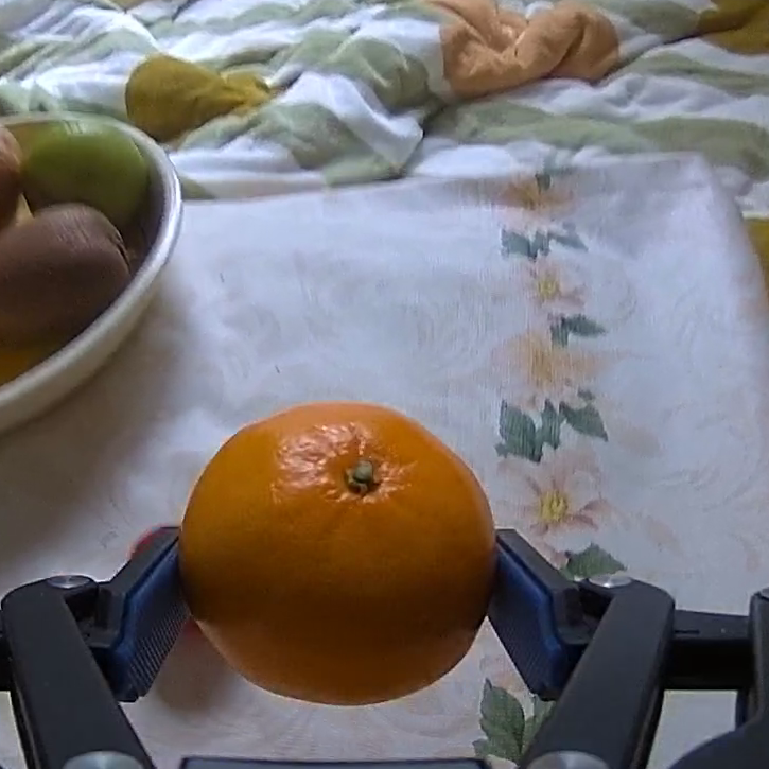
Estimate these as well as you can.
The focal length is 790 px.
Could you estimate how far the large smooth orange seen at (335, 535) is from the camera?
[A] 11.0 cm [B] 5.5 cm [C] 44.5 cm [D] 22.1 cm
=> A
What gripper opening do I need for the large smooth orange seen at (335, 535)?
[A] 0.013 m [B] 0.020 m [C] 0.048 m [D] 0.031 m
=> C
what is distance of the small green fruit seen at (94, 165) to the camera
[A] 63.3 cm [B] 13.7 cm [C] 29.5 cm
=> C
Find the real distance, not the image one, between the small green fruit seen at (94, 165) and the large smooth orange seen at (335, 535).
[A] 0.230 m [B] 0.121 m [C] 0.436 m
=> A
